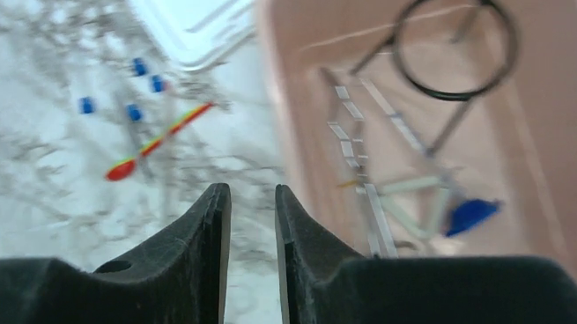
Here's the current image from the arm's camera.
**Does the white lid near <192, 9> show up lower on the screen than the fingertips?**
No.

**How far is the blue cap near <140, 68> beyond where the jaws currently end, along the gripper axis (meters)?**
0.263 m more.

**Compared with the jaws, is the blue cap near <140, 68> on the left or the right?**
I'd say left.

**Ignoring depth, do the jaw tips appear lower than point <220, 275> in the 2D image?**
No.

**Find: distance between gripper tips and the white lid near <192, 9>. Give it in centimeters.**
33.2 cm from the fingertips.

